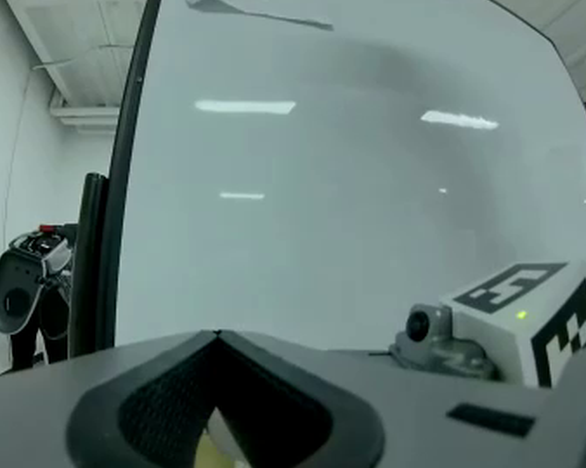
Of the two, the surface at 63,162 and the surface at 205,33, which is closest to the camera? surface at 205,33
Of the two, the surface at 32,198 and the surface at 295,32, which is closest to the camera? surface at 295,32
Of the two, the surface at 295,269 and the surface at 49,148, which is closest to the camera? surface at 295,269
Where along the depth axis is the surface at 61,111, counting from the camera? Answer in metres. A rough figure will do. 1.7
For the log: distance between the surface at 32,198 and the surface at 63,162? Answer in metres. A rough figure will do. 0.7
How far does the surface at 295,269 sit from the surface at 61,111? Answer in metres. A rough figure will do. 2.9
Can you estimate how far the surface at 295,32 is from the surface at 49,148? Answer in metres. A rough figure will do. 2.9
